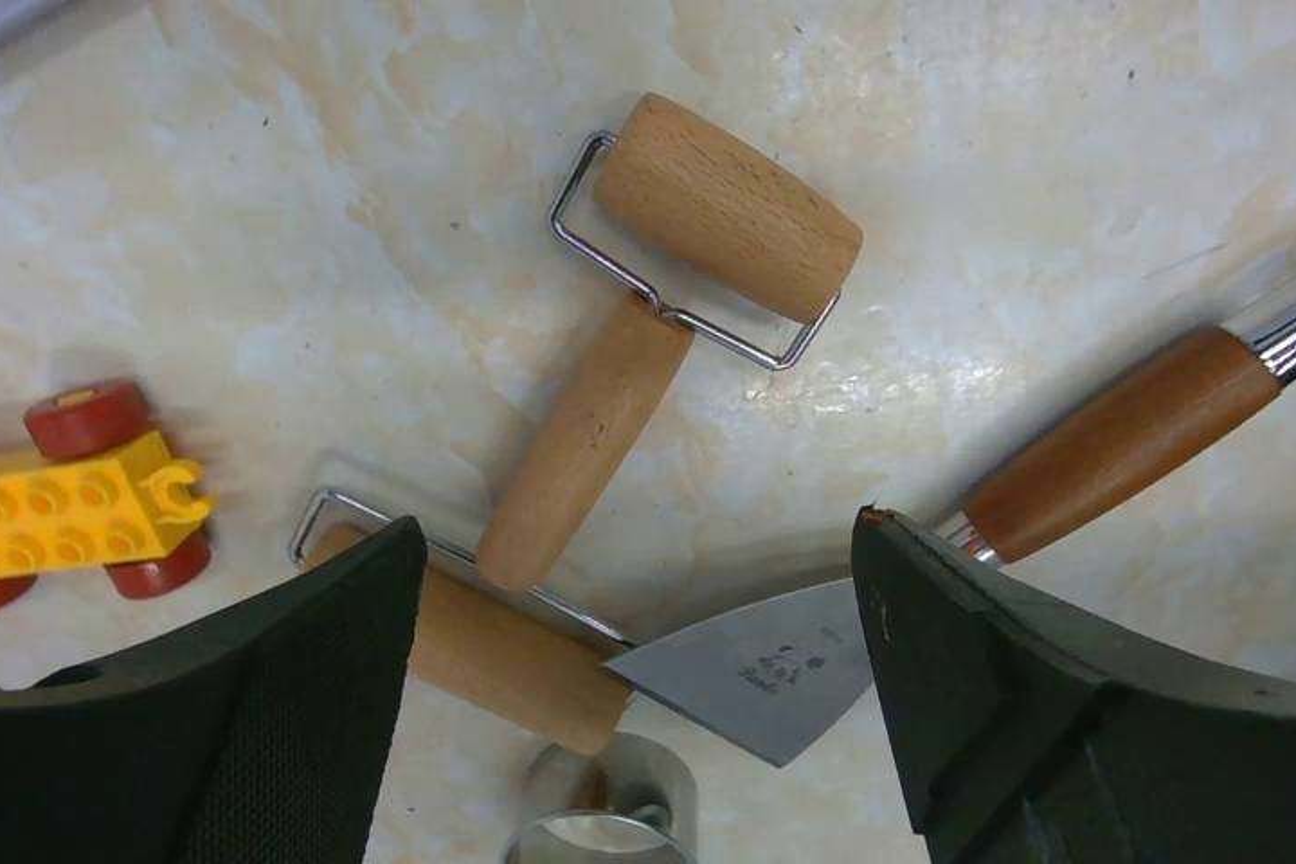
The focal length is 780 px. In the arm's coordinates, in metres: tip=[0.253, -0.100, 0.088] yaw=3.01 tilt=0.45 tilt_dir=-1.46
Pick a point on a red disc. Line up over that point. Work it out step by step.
Red disc: at (89, 418)
Going straight down, the gripper lands at: (681, 386)
Offset right in the picture ≈ -0.158 m
Offset up in the picture ≈ -0.005 m
Picture right, in the arm's axes = (cos(yaw), sin(yaw)) = (cos(3.01), sin(3.01)) = (-0.991, 0.131)
Picture up, in the arm's axes = (-sin(yaw), cos(yaw)) = (-0.131, -0.991)
Move = offset right × picture right + offset up × picture up = -0.158 × (-0.991, 0.131) + (-0.005) × (-0.131, -0.991) = (0.157, -0.016) m
Target = tip + move = (0.253, -0.100) + (0.157, -0.016) = (0.410, -0.116) m
Distance to move = √(0.157² + (-0.016)²) = 0.158 m
Lined up before the move (within 0.02 m)? 0.158 ≥ 0.02, so no
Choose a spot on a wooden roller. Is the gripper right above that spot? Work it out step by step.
Wooden roller: at (501, 661)
Going straight down, the gripper lands at: (681, 386)
Offset right in the picture ≈ -0.051 m
Offset up in the picture ≈ -0.082 m
Picture right, in the arm's axes = (cos(yaw), sin(yaw)) = (cos(3.01), sin(3.01)) = (-0.991, 0.131)
Picture up, in the arm's axes = (-sin(yaw), cos(yaw)) = (-0.131, -0.991)
Move = offset right × picture right + offset up × picture up = -0.051 × (-0.991, 0.131) + (-0.082) × (-0.131, -0.991) = (0.061, 0.075) m
Target = tip + move = (0.253, -0.100) + (0.061, 0.075) = (0.314, -0.025) m
Distance to move = √(0.061² + 0.075²) = 0.097 m
Lined up (within 0.02 m)? 0.097 ≥ 0.02, so no
